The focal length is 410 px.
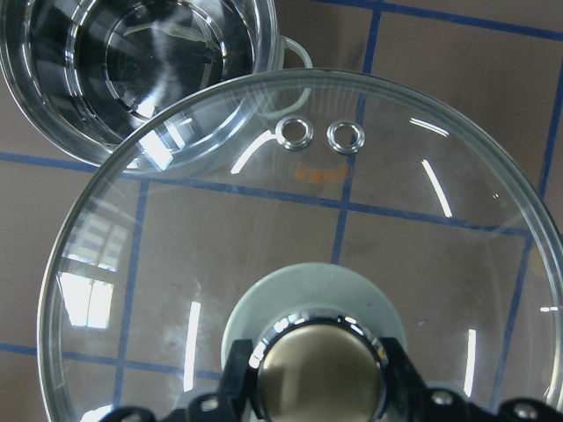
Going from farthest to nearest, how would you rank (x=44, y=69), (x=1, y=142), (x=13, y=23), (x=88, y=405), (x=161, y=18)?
(x=1, y=142) > (x=161, y=18) > (x=44, y=69) > (x=13, y=23) > (x=88, y=405)

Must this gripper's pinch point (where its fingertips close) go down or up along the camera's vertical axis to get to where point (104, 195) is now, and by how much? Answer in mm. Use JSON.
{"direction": "up", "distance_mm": 67}

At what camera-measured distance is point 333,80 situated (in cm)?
20.8

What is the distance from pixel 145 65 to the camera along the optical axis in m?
0.447

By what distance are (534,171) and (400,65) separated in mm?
209

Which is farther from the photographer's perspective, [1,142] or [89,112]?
[1,142]

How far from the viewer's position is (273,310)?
15.7cm

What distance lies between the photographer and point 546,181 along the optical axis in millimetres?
494

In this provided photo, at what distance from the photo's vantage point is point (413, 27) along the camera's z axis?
475 millimetres

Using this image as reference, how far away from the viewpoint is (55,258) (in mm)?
199

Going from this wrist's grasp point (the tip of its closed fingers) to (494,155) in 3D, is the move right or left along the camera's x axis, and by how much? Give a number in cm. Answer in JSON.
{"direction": "right", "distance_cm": 9.6}

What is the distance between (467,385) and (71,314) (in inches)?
8.38

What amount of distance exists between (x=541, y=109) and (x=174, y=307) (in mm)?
484

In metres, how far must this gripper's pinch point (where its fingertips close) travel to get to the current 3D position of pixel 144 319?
0.105

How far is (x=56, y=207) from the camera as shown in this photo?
487 millimetres

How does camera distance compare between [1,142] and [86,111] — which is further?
[1,142]

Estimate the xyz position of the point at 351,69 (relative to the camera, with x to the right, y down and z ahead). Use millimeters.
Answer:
(76, -163, 479)

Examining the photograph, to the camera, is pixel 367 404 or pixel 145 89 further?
pixel 145 89

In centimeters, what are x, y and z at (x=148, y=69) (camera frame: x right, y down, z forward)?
(-15.3, -15.3, 44.7)

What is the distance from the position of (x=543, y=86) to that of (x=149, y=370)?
1.702 feet

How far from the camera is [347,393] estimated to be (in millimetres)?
131

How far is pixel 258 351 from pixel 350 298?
4.2cm

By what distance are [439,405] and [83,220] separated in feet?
0.591

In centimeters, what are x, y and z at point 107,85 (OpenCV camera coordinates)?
(-19.3, -13.2, 43.7)

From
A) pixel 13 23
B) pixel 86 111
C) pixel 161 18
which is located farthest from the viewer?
pixel 161 18

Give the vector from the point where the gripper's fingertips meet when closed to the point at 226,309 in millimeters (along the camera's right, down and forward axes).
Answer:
(-44, -4, 64)

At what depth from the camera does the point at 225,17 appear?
42.8cm
